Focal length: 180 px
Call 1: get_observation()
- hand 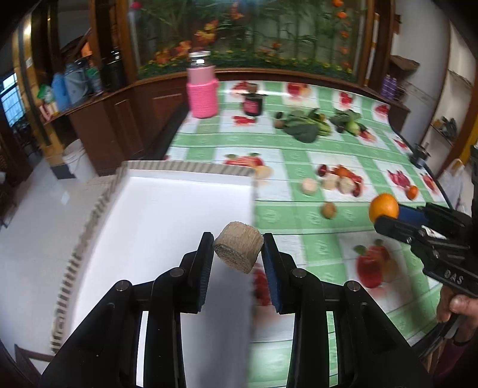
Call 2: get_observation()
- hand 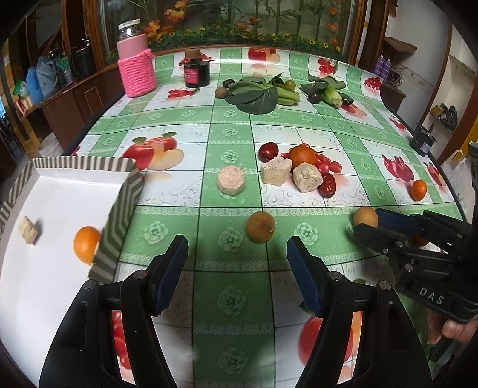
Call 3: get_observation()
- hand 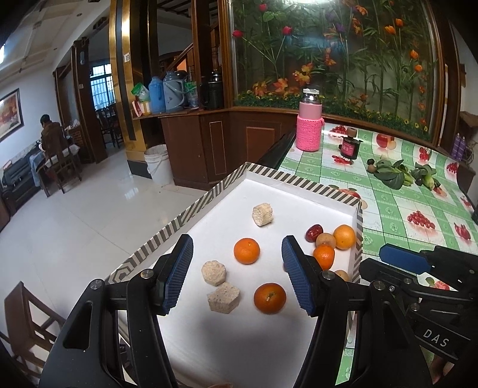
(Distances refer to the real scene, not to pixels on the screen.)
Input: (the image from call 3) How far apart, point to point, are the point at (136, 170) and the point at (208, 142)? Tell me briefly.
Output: Best guess: 116.8 cm.
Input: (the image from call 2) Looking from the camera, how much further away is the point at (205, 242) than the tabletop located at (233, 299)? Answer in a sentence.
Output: Depth difference is 2.8 cm.
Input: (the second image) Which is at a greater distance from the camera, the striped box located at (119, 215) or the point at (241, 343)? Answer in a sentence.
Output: The more distant is the striped box located at (119, 215).
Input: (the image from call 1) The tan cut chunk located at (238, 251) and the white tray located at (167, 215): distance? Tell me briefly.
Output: Roughly 18.4 cm.
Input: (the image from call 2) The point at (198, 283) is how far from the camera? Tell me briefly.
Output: Estimated at 12.8 cm.
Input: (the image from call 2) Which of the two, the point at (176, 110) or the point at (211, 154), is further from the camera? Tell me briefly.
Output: The point at (176, 110), I'd say.
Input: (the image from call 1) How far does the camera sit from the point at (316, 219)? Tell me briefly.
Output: 26.2 cm from the camera.
